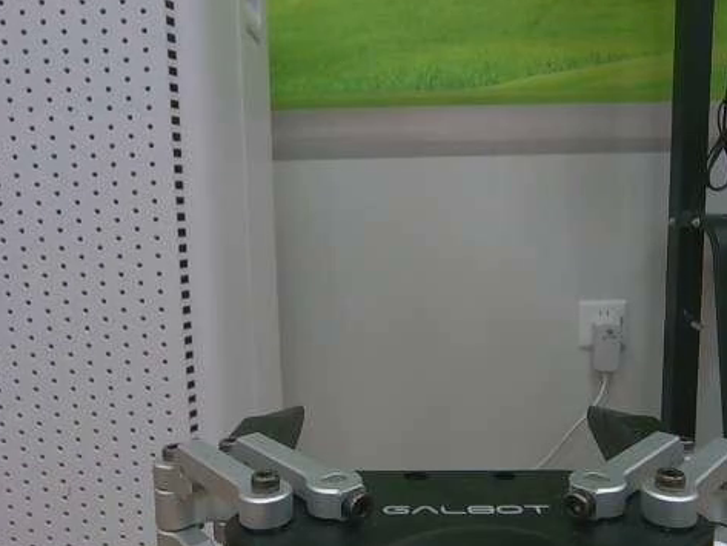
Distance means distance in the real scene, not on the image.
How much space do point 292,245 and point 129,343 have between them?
1.765ft

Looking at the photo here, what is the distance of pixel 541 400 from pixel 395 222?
42.0cm

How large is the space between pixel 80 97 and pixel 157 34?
0.286 feet

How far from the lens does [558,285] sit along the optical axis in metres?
1.06

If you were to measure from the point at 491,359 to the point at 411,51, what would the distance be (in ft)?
1.82

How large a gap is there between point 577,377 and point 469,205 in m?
0.37

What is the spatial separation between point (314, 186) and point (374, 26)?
289mm

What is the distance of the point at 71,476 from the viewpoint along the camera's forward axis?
0.59 m

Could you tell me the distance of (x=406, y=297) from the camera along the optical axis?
1.08 metres

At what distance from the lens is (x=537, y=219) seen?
1.05 metres

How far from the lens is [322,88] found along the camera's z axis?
3.454 ft

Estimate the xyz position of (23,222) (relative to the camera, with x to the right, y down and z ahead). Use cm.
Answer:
(-30.1, -4.5, 56.6)

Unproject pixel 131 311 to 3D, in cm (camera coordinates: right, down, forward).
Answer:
(-20.9, 3.5, 56.8)

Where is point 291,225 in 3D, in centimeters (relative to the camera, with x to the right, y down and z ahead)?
(-12.5, -8.3, 108.6)

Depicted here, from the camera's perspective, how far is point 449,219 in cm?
106.1

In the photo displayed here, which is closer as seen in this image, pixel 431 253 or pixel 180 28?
pixel 180 28

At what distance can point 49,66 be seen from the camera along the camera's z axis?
549 millimetres

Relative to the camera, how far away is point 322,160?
1.07m

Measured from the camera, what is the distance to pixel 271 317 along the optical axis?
0.80 m

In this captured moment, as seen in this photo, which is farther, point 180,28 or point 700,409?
point 700,409

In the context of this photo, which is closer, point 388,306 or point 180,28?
point 180,28
